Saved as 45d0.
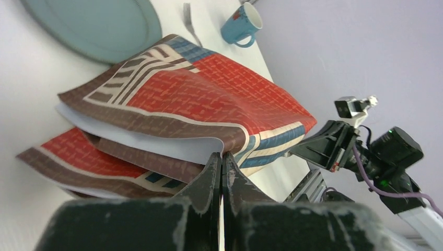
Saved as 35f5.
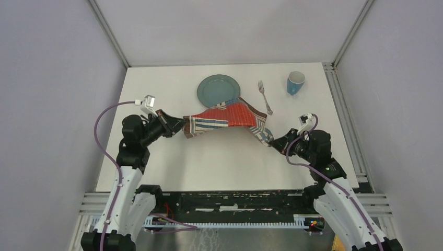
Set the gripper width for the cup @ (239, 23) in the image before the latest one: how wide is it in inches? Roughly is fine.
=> Approx. 5 inches.
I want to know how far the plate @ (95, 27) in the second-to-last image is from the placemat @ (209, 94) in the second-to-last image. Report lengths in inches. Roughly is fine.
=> Approx. 11 inches.
